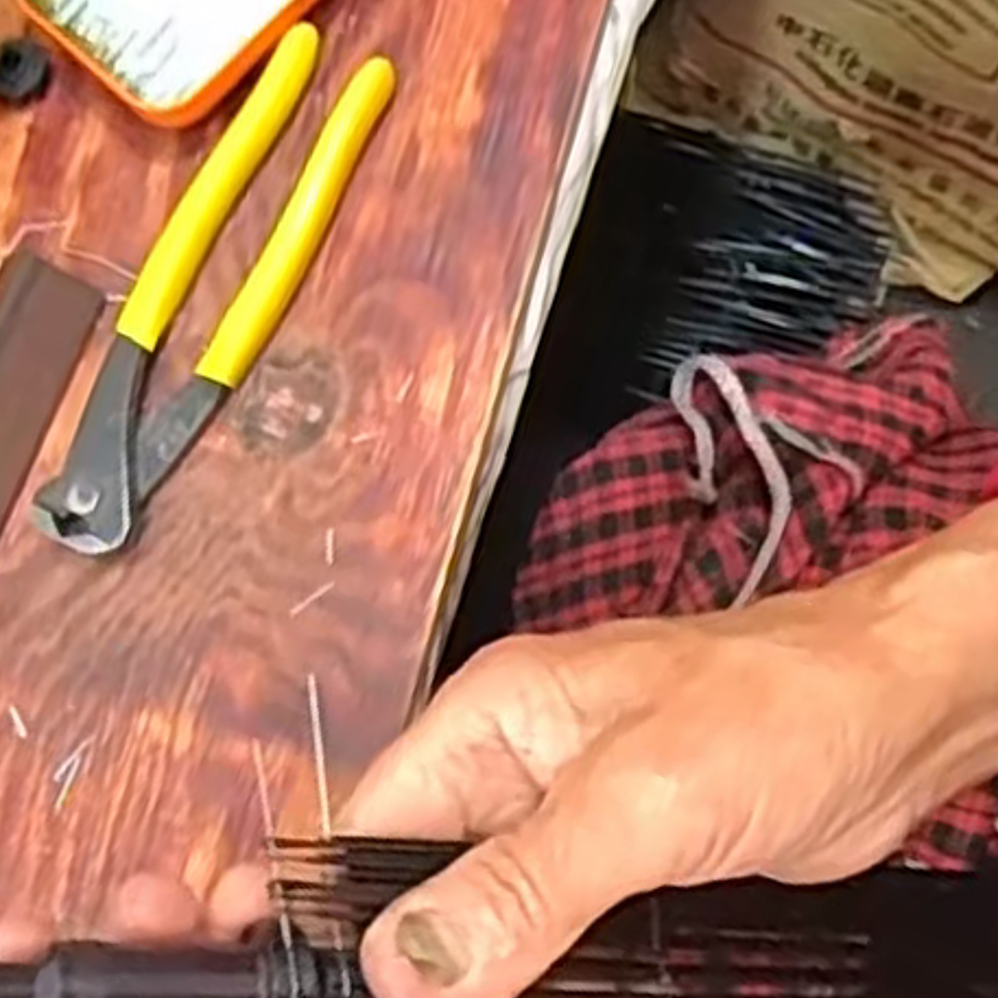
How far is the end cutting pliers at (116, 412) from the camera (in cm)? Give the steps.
Edge pixels: (376, 56), (89, 558)
Actual size parallel to the image plane: about 16.5 cm
Apparent size = sqrt((376 - 89)^2 + (558 - 56)^2) = 578 px
Focal length: about 1440 px
Depth = focal length * actual size / apparent size = 1440 * 16.5 / 578 = 41.1 cm
